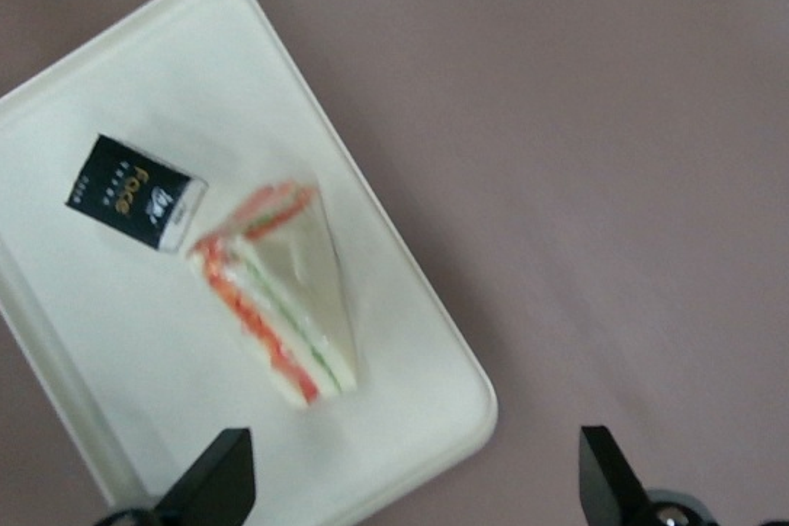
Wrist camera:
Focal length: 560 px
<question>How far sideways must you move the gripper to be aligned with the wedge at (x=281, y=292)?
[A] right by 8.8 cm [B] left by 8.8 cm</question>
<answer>B</answer>
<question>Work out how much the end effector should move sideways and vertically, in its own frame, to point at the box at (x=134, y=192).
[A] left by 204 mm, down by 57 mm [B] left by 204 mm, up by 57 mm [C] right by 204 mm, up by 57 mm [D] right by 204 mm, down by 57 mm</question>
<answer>B</answer>
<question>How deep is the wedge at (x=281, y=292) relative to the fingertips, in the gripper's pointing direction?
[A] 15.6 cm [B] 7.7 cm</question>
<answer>A</answer>
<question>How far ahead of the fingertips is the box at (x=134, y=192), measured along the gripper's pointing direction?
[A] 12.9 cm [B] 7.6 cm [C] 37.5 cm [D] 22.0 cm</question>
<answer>D</answer>
